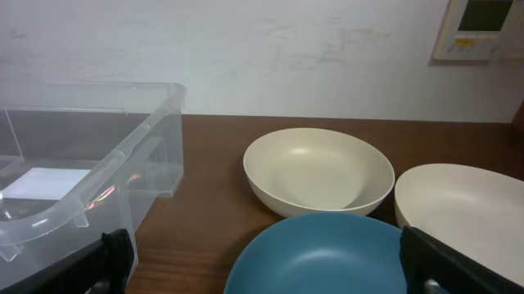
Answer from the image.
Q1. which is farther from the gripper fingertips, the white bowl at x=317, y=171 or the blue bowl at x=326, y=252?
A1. white bowl

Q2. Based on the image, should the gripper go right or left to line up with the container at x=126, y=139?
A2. left

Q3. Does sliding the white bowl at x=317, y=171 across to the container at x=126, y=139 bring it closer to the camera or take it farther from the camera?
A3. closer

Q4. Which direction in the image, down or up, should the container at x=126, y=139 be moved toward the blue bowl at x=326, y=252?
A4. down

